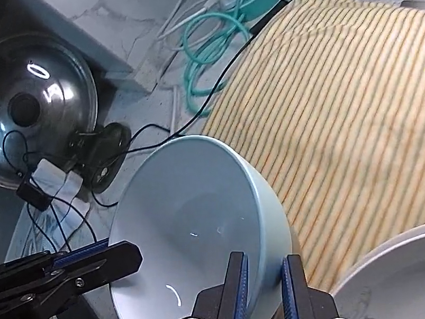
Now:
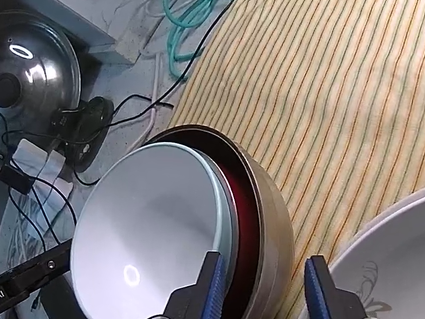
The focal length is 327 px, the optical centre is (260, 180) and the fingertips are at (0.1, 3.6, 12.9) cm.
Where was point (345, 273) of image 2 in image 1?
[344, 297]
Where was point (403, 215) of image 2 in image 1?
[392, 252]
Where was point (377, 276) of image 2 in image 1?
[370, 299]
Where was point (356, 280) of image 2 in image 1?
[353, 302]
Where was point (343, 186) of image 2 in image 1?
[345, 223]
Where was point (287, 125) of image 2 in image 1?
[298, 168]
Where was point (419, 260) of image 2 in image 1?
[403, 288]
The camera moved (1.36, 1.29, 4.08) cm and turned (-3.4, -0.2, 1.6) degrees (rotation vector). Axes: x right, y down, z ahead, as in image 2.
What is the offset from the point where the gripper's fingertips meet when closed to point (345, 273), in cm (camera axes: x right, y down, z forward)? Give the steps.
Same point in image 1: (344, 297)
Lens distortion: too large to triangulate
Depth ≈ 13.8 cm
Right of the camera ≈ 3.8 cm
Down from the camera ≈ 4.1 cm
From the fingertips = (right, down, depth) - fingertips = (3.8, 4.1, 13.8) - (0.1, 3.6, 12.9) = (3.7, 0.5, 0.9) cm
Between the fingers? maybe
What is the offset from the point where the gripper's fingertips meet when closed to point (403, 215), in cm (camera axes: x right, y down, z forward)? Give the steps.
Same point in image 1: (392, 252)
Lens distortion: too large to triangulate
Depth ≈ 12.8 cm
Right of the camera ≈ 6.0 cm
Down from the camera ≈ 1.5 cm
From the fingertips = (right, down, depth) - fingertips = (6.0, 1.5, 12.8) - (0.1, 3.6, 12.9) = (5.9, -2.1, -0.1) cm
Between the fingers? no
